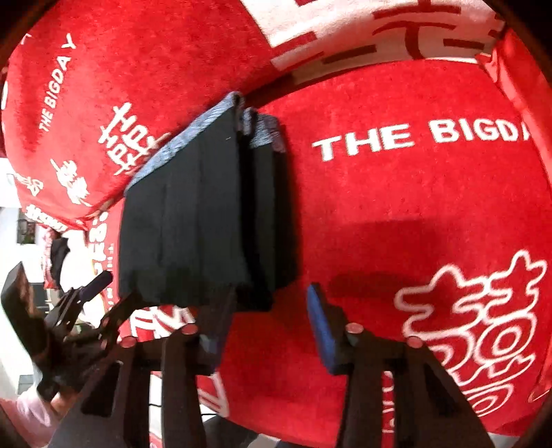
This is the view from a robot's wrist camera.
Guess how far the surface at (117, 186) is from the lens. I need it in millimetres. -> 380
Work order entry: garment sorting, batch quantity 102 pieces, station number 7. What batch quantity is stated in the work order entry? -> 102 pieces
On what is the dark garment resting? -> On red printed fabric
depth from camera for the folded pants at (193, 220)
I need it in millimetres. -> 181
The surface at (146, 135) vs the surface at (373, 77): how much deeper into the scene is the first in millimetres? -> 94
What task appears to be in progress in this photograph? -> A gripper appears to be handling or putting away a piece of clothing.
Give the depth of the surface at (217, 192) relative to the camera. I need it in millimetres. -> 170
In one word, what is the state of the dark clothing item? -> Folded
